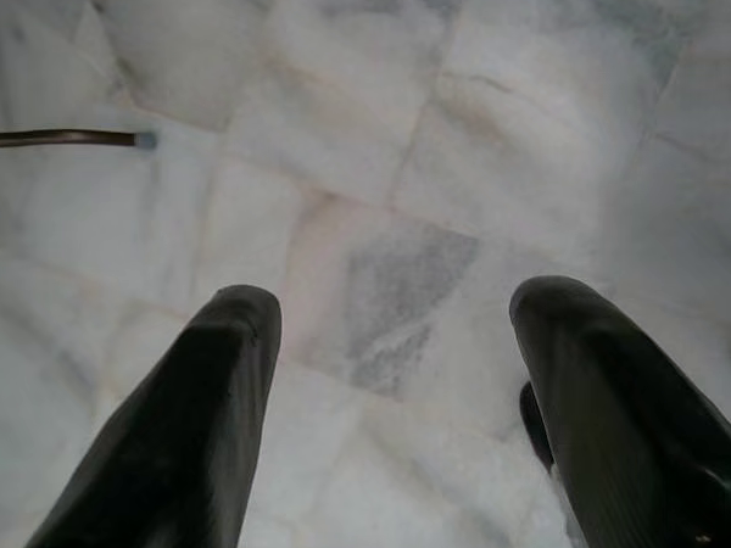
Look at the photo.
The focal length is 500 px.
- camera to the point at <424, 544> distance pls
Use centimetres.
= 68.3
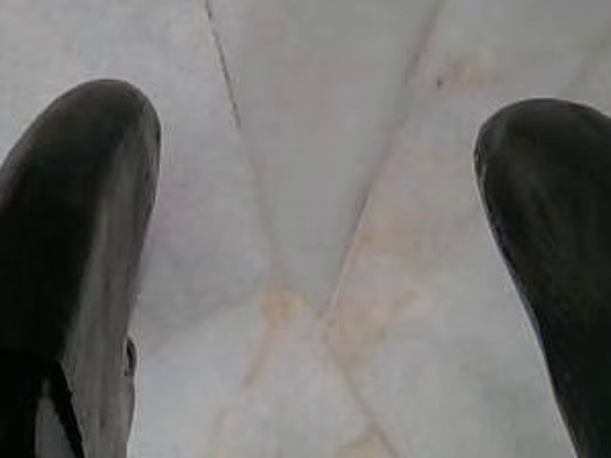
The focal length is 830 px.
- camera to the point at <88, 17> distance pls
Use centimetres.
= 61.4
